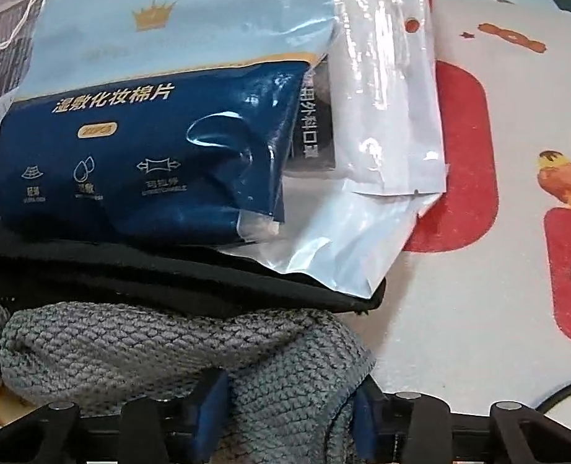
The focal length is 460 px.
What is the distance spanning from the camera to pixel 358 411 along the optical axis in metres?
0.107

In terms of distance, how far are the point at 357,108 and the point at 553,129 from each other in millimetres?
155

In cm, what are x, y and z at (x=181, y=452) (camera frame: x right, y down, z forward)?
(-2.1, 4.4, 8.5)

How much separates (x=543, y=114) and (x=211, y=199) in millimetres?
228

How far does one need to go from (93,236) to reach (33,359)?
0.182ft

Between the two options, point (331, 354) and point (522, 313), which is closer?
point (331, 354)

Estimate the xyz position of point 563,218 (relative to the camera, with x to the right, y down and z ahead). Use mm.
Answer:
(141, -9, 205)

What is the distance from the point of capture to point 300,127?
0.173 m

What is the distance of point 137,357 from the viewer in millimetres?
132

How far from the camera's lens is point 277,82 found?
0.160m

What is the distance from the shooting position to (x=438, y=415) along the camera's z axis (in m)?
0.083

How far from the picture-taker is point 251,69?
0.538 feet

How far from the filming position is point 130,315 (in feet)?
0.445

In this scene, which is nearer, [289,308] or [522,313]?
[289,308]

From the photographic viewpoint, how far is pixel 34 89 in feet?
0.688

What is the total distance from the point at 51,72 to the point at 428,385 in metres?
0.231

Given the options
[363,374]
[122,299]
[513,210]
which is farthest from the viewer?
[513,210]

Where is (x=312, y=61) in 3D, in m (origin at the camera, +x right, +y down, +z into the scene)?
(0.010, -0.064, 0.165)

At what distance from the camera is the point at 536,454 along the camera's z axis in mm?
69

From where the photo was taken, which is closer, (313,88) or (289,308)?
(289,308)

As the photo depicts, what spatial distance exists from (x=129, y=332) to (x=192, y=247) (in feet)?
0.152

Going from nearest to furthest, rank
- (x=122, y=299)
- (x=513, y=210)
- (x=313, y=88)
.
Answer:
1. (x=122, y=299)
2. (x=313, y=88)
3. (x=513, y=210)

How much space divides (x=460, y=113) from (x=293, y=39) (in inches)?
5.55
